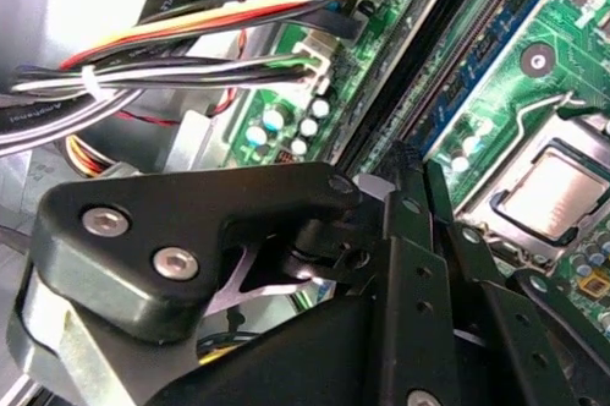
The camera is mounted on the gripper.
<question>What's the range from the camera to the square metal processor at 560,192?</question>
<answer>Roughly 18.7 cm</answer>
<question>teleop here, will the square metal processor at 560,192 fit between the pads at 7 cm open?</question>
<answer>Yes</answer>
